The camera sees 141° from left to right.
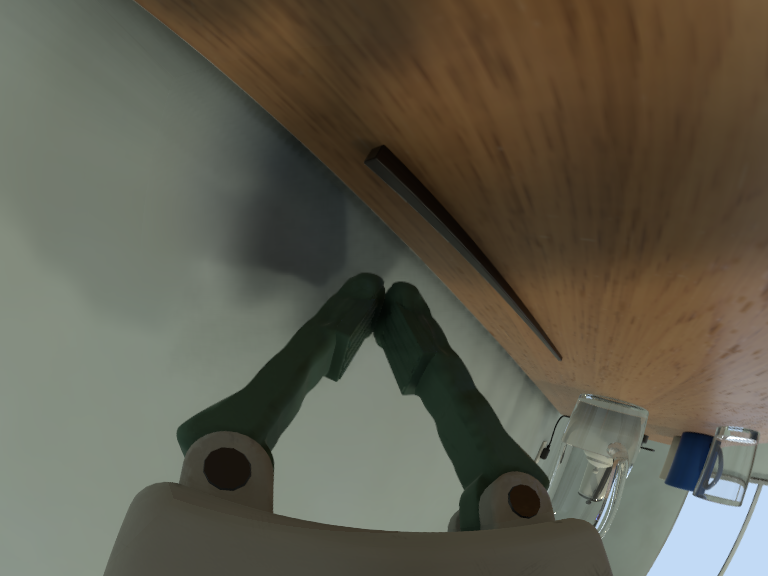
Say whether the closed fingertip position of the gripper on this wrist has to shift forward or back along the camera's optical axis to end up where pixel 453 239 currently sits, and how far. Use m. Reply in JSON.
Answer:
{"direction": "back", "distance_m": 0.018}

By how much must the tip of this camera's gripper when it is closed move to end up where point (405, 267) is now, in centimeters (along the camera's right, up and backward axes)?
(1.5, 1.9, -5.1)

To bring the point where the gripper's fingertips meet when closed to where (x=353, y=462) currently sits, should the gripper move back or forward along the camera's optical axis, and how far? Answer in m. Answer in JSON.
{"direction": "forward", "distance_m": 0.046}

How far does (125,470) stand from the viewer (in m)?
0.081

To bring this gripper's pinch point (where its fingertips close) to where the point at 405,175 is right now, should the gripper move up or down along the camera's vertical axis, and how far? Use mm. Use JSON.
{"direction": "up", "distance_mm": 43}

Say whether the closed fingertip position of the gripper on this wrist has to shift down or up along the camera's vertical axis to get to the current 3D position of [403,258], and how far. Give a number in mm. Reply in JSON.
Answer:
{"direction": "up", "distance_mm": 25}

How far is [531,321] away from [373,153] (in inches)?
5.37

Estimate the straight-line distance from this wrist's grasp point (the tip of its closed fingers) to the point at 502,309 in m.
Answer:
0.093

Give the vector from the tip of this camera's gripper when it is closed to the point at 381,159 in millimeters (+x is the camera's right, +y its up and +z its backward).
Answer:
(1, 46, 46)

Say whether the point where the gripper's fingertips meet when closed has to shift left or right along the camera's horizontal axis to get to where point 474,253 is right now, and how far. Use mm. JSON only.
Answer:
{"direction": "right", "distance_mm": 39}

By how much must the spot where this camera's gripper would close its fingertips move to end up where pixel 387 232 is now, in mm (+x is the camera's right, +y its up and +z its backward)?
(4, 38, -35)

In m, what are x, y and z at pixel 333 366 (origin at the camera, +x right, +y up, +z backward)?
(-0.017, -0.026, -0.100)

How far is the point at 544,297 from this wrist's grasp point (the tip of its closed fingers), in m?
0.083

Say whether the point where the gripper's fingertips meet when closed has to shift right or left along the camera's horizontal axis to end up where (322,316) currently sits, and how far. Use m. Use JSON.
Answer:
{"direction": "left", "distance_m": 0.018}

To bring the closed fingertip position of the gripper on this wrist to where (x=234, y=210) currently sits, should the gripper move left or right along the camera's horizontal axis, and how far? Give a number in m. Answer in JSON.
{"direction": "left", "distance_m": 0.055}

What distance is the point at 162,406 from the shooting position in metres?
0.095

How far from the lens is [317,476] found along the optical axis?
0.161 meters

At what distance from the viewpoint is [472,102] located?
61 mm
